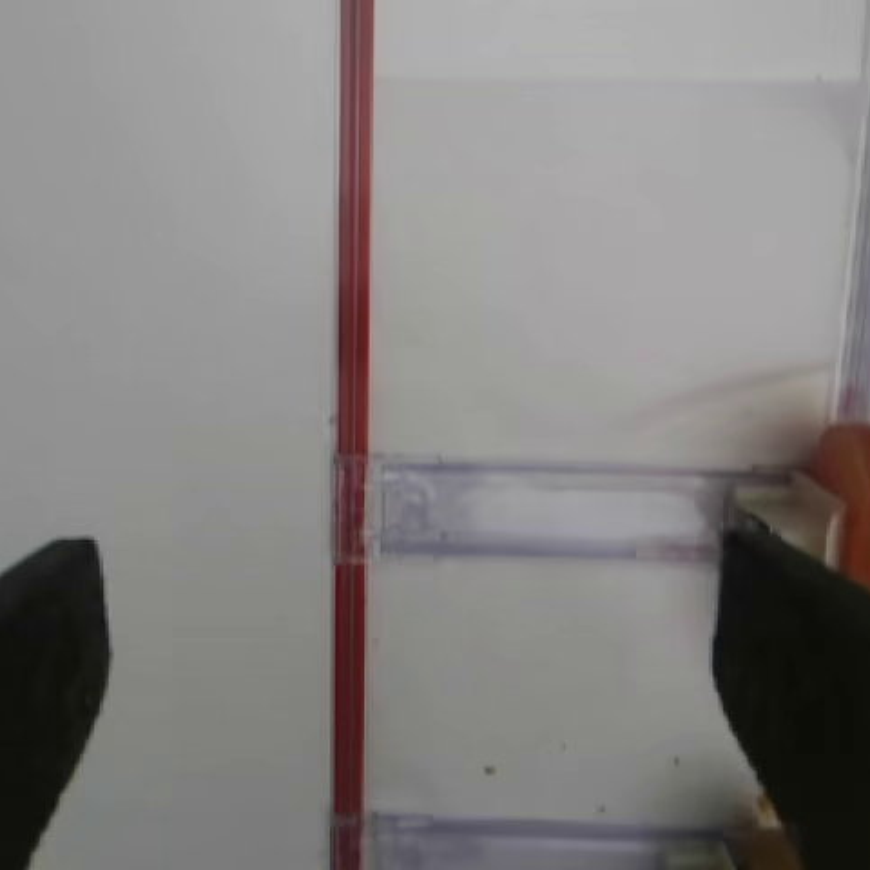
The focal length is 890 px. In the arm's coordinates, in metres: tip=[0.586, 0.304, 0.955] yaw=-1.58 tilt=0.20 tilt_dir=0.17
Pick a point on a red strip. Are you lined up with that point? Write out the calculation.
Red strip: pixel (345, 769)
Going straight down, the gripper lands at: (424, 383)
Error right in the picture ≈ -0.030 m
Error up in the picture ≈ -0.144 m
Picture right, in the arm's axes = (cos(yaw), sin(yaw)) = (cos(-1.58), sin(-1.58)) = (-0.009, -1.000)
Picture up, in the arm's axes = (-sin(yaw), cos(yaw)) = (1.000, -0.009)
Move = error right · picture right + error up · picture up = -0.030 · (-0.009, -1.000) + (-0.144) · (1.000, -0.009) = (-0.144, 0.031) m
New position = tip + move = (0.586, 0.304) + (-0.144, 0.031) = (0.442, 0.335) m
Length of the move = √((-0.144)² + 0.031²) = 0.147 m
Lined up (within 0.02 m)? 0.147 ≥ 0.02, so no
